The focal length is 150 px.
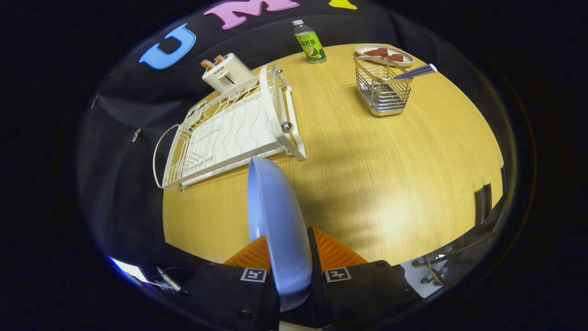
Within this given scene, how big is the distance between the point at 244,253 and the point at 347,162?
20.1 centimetres

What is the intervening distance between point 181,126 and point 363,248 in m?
0.623

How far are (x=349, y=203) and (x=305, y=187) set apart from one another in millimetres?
75

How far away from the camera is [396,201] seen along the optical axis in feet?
0.588

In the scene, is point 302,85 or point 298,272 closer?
point 298,272

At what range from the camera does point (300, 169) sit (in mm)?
254

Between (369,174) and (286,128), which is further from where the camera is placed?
(369,174)

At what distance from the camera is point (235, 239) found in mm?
250

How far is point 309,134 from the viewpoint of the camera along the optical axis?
0.901 feet

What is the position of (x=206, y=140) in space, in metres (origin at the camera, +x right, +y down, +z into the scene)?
(-0.274, -0.107, 0.382)

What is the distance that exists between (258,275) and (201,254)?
0.359 metres

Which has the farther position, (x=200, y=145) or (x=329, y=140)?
(x=200, y=145)

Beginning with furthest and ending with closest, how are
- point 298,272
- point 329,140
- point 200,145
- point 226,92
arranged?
point 200,145 → point 226,92 → point 329,140 → point 298,272

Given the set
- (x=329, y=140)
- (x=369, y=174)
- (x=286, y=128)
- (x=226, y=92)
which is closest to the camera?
(x=286, y=128)

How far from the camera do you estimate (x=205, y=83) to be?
0.534m

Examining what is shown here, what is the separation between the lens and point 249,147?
0.302 meters

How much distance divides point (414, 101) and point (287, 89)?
0.304m

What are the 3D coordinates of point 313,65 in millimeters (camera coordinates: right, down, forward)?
(48, -385, 360)

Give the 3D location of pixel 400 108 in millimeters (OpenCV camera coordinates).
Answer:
(180, -127, 197)

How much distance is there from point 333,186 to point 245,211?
17.0cm

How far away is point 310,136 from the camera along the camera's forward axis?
27.2cm

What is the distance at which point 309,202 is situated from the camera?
8.97 inches

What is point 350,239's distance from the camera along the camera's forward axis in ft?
0.604
